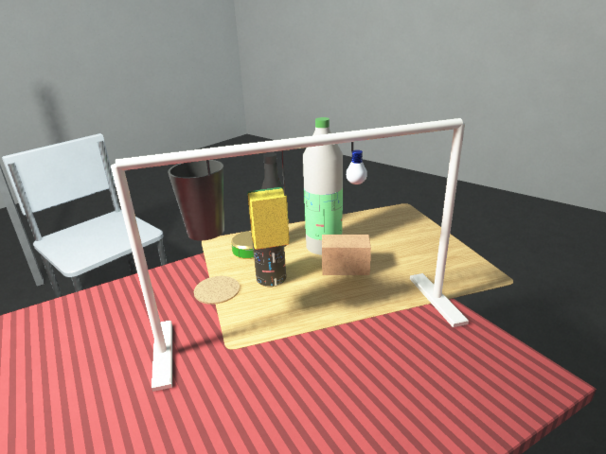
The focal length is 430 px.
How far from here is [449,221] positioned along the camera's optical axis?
0.765m

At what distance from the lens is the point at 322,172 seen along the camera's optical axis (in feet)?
3.035

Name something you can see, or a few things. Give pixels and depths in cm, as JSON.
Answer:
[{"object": "cup", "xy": [200, 198], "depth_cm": 63.1}, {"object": "coaster", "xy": [216, 289], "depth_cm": 90.0}, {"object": "bulb", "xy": [356, 168], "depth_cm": 66.2}, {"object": "box", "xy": [346, 254], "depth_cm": 91.6}]

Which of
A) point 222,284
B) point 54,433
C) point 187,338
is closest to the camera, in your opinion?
point 54,433

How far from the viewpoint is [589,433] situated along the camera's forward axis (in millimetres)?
1481

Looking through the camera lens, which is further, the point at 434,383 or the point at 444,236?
the point at 444,236

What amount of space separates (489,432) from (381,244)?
0.521m

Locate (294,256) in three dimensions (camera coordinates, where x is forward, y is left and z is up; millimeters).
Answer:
(1017, 22, -71)

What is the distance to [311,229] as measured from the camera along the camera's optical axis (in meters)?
1.000

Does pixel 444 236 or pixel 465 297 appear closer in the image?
pixel 444 236

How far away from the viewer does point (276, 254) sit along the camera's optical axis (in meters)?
0.874

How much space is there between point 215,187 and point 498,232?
8.182ft

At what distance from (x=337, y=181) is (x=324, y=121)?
0.132m

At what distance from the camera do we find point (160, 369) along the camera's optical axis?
0.692m

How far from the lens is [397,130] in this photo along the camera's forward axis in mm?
661

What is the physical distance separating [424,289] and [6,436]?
742 millimetres

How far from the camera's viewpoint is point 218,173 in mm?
633

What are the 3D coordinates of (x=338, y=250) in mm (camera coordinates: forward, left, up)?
(912, -74, -49)
